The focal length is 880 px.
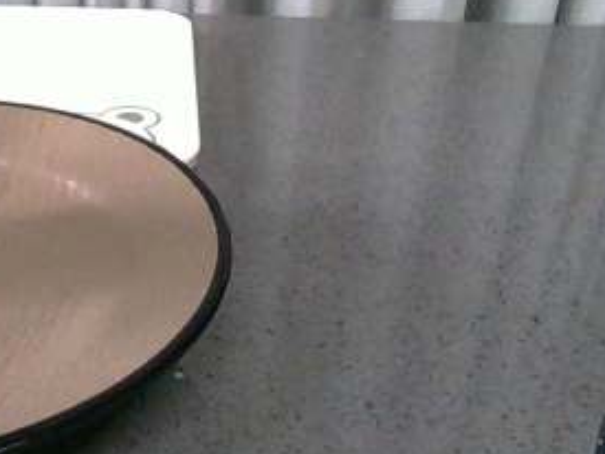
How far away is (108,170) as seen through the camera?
1.111 ft

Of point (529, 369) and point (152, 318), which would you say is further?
point (529, 369)

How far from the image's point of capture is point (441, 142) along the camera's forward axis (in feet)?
1.677

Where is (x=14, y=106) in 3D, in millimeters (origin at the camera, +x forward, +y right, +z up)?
(366, -124, 52)

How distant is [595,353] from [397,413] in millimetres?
89

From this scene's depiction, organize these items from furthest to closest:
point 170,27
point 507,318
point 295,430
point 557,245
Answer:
point 170,27 > point 557,245 > point 507,318 > point 295,430

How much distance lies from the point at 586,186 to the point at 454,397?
0.670 feet

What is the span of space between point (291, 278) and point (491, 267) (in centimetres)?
8.8

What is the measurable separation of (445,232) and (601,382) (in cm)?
10.9

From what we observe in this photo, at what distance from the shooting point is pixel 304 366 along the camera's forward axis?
0.316m

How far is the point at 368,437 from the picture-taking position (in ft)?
0.948

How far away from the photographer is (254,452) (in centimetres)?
27.5

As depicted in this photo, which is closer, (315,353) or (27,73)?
(315,353)

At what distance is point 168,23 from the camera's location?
0.627 m

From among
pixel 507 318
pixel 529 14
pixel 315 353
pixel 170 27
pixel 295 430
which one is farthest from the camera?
pixel 529 14

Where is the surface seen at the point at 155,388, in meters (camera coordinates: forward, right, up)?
(0.295, -0.050, -0.055)

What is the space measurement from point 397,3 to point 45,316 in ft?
1.732

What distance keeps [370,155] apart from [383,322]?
15.8 cm

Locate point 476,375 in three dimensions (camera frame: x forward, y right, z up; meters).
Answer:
(0.326, 0.060, -0.053)

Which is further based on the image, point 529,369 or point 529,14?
point 529,14

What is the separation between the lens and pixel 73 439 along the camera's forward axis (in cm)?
26.8

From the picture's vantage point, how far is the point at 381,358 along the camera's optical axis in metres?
0.328

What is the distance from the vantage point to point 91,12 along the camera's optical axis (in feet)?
2.116
